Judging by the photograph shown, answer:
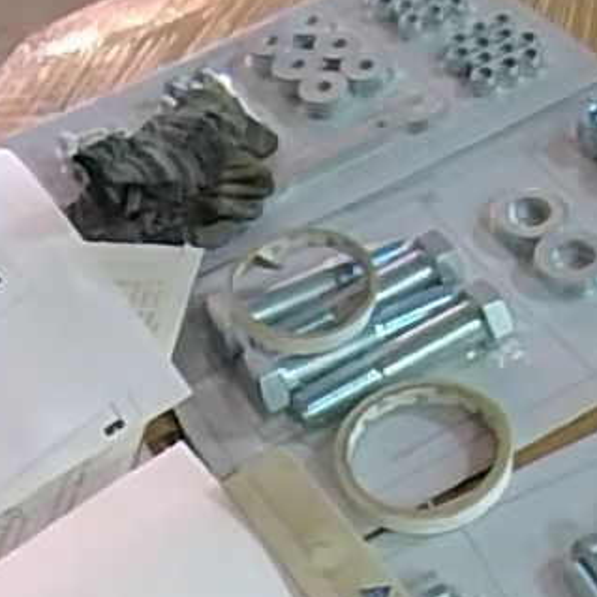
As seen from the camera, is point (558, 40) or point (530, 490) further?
point (558, 40)

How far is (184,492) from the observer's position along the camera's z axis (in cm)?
50.4

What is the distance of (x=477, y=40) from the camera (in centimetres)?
77.6

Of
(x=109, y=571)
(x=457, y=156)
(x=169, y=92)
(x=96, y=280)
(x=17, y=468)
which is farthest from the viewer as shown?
(x=169, y=92)

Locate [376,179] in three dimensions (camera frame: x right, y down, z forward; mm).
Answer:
(51, -78, 713)

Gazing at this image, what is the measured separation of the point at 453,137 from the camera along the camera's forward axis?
0.728 m

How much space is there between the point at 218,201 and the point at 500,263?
176mm

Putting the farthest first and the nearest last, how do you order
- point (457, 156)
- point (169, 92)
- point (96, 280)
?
1. point (169, 92)
2. point (457, 156)
3. point (96, 280)

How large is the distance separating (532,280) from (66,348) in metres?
0.271

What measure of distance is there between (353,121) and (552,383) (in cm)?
25.8

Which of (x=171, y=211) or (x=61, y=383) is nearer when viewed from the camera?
(x=61, y=383)

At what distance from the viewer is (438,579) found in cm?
50.1

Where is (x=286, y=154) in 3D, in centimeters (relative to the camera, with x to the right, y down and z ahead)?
(-0.8, -9.8, 74.1)

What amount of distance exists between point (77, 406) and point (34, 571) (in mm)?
112

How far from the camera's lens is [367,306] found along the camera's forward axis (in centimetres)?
59.1

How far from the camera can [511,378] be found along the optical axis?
0.582m

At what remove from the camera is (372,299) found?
0.593 meters

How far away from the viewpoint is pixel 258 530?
1.560ft

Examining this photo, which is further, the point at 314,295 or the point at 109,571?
the point at 314,295

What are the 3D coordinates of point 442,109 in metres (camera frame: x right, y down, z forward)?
(0.098, -0.129, 0.742)

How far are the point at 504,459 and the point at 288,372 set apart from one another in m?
0.124

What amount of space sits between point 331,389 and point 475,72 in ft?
0.977

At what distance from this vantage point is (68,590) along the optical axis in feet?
1.590
